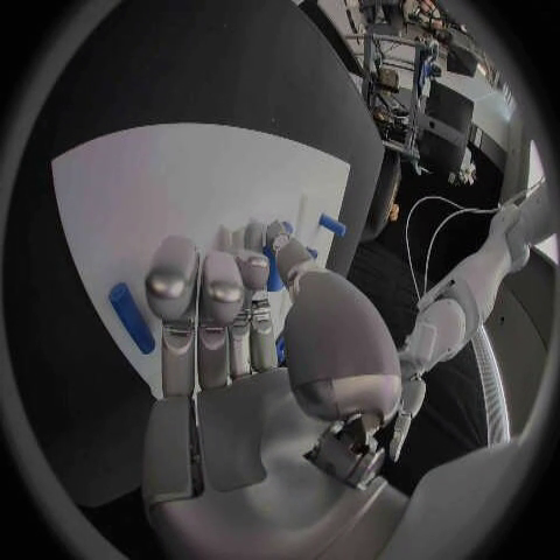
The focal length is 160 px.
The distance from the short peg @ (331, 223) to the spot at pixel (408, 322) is 1.575 metres.
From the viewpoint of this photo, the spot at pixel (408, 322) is 1.158 metres away.
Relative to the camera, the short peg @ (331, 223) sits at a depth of 0.224 metres.
